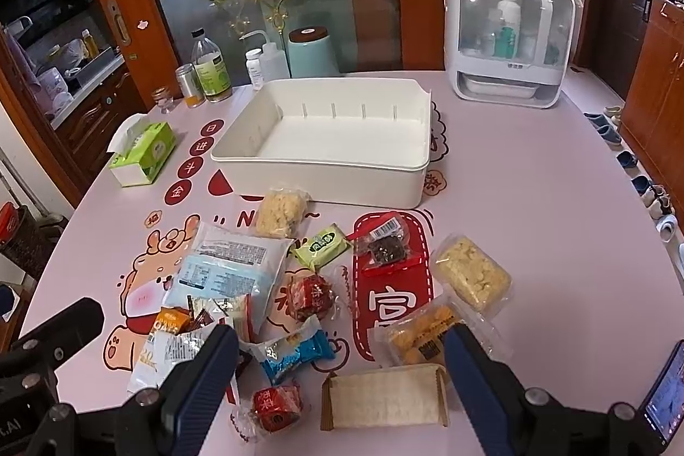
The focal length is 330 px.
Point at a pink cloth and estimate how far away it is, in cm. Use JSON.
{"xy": [596, 315], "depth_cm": 32.9}
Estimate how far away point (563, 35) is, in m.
0.45
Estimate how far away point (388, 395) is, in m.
0.28
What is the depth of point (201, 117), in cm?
72.3
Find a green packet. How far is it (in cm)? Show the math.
Pixel: (329, 244)
Opposite edges: (301, 262), (343, 234)
Apparent size = √((343 - 301)² + (262 - 234)²) = 50 px
Real size ≈ 6.5 cm
Distance from the camera = focal length × real size / apparent size = 330 × 6.5 / 50 = 42.9 cm
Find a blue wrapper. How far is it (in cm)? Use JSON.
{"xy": [280, 355], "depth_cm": 33.5}
